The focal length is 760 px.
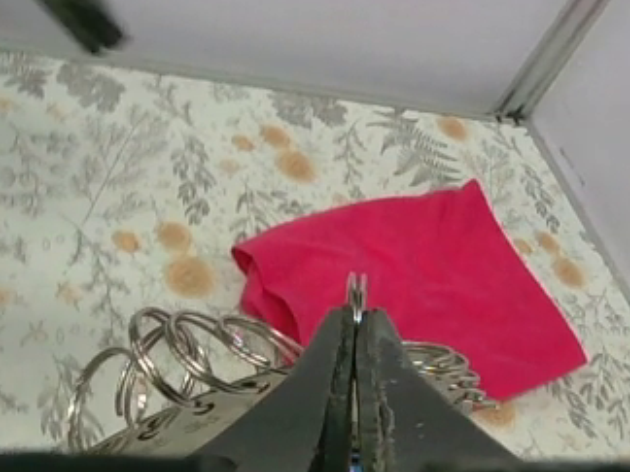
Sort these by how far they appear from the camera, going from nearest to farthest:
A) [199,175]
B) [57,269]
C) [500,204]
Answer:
[57,269] < [199,175] < [500,204]

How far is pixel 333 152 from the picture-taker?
759 millimetres

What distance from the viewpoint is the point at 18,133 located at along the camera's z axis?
621 millimetres

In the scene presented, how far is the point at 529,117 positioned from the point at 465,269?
1.217ft

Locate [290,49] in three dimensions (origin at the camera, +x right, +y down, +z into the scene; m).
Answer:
(-0.026, -0.207, 0.848)

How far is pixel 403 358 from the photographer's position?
11.4 centimetres

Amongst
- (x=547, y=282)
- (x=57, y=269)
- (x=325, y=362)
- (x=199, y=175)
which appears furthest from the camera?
(x=547, y=282)

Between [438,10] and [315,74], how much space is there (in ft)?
0.516

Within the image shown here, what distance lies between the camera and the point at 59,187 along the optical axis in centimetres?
60.0

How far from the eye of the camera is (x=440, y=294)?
0.655 m

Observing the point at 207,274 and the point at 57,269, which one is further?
the point at 207,274

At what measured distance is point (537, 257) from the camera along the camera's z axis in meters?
0.773

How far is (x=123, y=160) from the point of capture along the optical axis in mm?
644

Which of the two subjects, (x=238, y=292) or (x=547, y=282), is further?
(x=547, y=282)

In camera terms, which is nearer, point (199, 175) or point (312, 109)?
point (199, 175)

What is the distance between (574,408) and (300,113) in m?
0.388

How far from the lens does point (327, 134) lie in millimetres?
771

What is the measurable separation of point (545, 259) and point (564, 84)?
272 mm

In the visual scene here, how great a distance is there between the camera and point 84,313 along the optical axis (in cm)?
53.6

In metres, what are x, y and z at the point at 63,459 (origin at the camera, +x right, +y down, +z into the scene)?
(-0.011, 0.010, 0.036)

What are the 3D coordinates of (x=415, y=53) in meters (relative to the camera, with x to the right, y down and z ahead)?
(0.119, -0.217, 0.895)

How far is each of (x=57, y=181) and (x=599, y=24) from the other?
637 mm

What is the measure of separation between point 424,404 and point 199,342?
471mm
